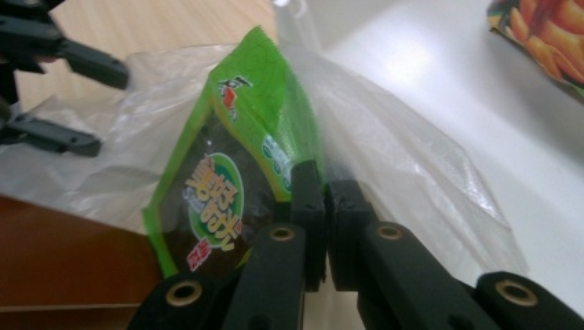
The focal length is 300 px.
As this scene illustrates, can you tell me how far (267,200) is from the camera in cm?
11.5

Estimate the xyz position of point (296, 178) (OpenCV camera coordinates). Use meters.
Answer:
(0.002, 0.004, 0.090)

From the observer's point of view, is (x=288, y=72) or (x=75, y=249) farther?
(x=75, y=249)

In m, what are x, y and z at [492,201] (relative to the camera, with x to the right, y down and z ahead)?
(0.115, 0.021, 0.170)

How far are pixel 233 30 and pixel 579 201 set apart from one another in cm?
28.5

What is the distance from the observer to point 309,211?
76 mm

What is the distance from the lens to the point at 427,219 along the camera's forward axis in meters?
0.16

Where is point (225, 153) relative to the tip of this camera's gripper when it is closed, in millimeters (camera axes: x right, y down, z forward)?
(-41, -12, 31)

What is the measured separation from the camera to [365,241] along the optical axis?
0.228 feet

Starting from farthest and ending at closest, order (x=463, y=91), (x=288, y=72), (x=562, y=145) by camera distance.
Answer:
(x=463, y=91) > (x=562, y=145) > (x=288, y=72)

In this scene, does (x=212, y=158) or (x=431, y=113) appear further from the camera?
(x=431, y=113)

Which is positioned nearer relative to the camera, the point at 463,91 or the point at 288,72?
the point at 288,72

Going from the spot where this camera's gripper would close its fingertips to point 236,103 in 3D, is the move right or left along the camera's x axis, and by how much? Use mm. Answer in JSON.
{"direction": "left", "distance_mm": 34}

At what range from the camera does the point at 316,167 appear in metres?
0.10

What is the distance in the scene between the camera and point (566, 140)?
17.1 cm

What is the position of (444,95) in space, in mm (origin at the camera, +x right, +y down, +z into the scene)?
(103, -47, 201)

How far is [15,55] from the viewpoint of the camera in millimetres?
176

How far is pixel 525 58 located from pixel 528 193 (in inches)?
3.66

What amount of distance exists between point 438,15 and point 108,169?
0.29 meters

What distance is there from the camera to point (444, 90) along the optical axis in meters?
0.20

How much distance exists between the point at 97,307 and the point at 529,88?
0.27 m

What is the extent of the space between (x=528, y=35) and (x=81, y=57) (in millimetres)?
255

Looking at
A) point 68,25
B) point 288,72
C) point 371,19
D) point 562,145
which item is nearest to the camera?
point 288,72

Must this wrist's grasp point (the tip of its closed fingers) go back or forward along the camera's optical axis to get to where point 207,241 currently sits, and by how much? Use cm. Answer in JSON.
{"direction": "forward", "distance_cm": 4.3}

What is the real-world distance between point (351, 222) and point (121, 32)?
0.37 m

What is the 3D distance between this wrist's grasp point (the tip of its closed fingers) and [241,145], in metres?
0.04

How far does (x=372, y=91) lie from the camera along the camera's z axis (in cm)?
21.5
